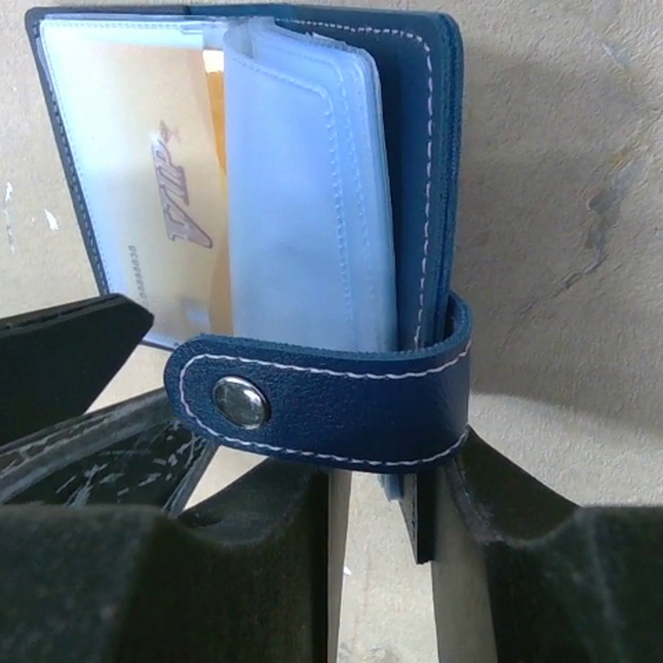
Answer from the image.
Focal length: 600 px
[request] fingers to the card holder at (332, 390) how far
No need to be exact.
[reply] About 0.06 m.
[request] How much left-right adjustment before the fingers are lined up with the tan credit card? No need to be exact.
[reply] Left by 0.07 m.
